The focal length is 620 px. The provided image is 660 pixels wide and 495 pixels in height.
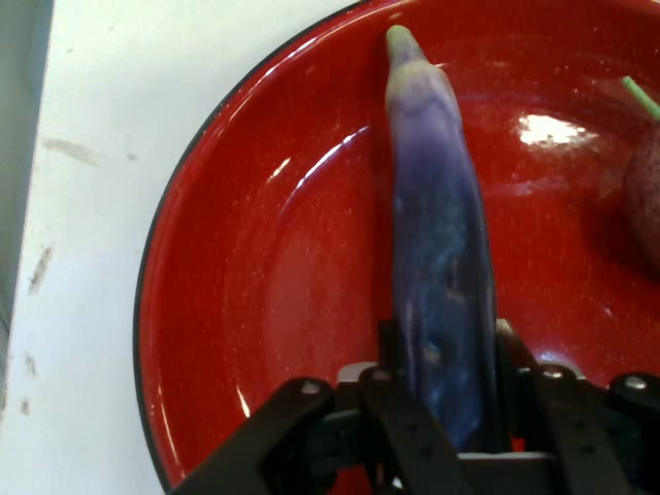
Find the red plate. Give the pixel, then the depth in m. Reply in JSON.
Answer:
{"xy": [258, 298], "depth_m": 0.236}

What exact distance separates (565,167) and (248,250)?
125mm

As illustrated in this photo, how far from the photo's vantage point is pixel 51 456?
230 millimetres

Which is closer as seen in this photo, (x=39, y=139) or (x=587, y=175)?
(x=587, y=175)

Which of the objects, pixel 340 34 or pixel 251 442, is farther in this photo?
pixel 340 34

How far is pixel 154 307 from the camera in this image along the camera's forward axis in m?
0.214

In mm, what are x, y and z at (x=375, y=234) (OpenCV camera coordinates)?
(17, -5, 241)

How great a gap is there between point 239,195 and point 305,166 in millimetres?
29

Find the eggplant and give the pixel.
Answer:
[439, 249]

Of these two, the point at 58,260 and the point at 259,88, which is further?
the point at 58,260

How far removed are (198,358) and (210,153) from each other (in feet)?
0.244

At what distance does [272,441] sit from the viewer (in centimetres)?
11.5

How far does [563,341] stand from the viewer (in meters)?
0.220

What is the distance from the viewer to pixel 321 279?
237mm

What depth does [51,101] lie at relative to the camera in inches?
11.03

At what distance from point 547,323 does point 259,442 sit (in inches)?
5.54

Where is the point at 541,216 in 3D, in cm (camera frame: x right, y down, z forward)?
(7.9, -1.2, 23.5)

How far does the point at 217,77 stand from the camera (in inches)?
10.80

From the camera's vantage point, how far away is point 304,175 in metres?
0.249
